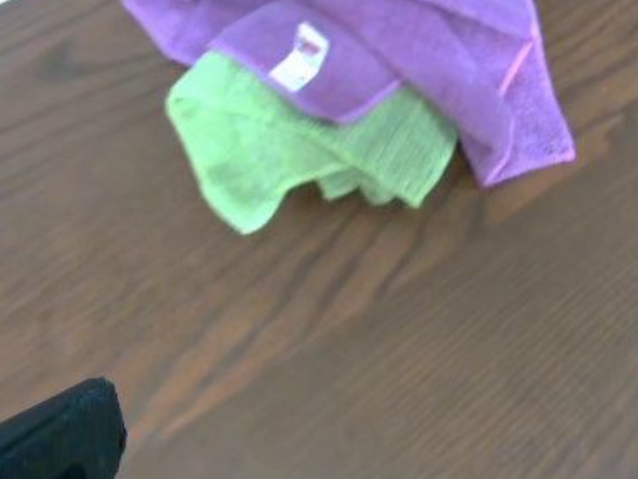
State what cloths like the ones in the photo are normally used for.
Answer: They are normally used for wiping and cleaning surfaces.
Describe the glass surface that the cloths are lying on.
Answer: It's brown with wood grain, not glass.
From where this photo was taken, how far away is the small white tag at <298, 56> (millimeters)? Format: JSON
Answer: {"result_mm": 315}
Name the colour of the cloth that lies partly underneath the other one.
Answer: The cloth underneath is light green.
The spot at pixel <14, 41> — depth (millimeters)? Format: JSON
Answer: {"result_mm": 423}
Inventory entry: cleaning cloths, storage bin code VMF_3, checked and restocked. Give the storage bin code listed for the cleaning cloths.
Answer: The storage bin code for the cleaning cloths is VMF_3.
